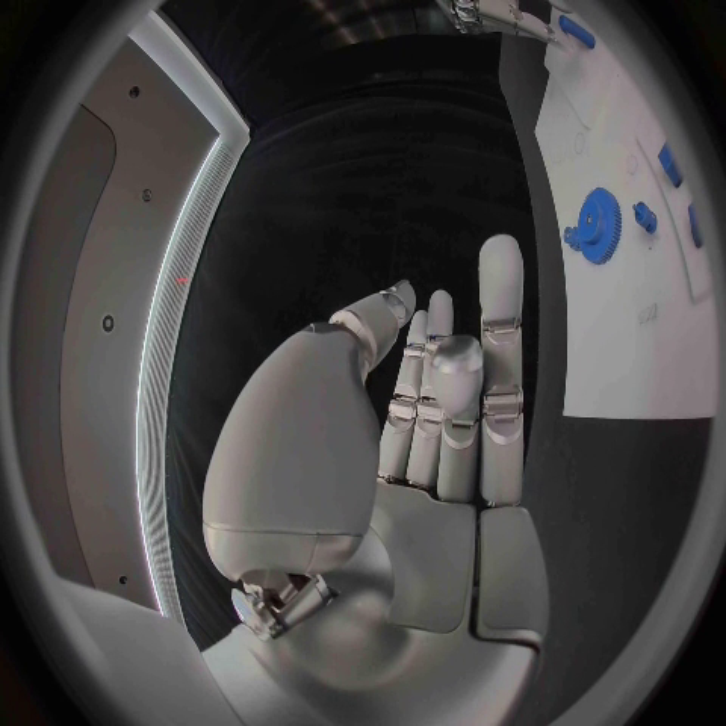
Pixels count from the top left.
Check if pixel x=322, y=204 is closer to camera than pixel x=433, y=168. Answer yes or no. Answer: no
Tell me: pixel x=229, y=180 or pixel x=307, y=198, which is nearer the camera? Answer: pixel x=307, y=198
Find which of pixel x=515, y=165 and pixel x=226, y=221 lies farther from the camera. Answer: pixel x=226, y=221
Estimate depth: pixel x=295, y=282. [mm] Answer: 732
